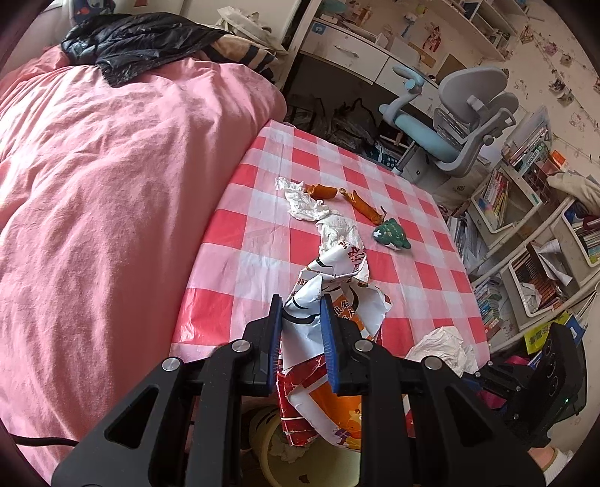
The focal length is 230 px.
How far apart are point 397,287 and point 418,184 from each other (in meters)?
1.062

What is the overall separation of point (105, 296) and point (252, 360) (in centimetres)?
13.7

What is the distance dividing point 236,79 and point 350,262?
535 millimetres

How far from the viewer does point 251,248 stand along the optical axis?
24.9 centimetres

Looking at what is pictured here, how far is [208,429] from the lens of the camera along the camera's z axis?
4.0 cm

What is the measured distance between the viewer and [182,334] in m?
0.167

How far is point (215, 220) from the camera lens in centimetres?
25.3

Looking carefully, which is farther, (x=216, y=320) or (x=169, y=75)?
(x=169, y=75)

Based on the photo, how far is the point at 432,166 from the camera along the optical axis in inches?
40.79

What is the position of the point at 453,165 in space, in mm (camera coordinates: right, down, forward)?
(570, -289, 677)

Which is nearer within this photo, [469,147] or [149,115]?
[149,115]

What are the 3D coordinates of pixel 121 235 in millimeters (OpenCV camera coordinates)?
(-150, -7, 154)

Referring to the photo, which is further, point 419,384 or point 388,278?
point 388,278

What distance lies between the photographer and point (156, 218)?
190 millimetres

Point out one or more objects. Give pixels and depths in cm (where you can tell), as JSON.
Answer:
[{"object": "checked table", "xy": [431, 300], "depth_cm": 31.5}, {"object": "crumpled wrapper", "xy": [342, 292], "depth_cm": 13.4}, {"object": "bin", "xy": [274, 461]}]

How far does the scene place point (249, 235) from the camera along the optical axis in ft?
0.847

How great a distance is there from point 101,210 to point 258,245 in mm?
172

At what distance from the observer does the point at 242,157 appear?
1.163 ft
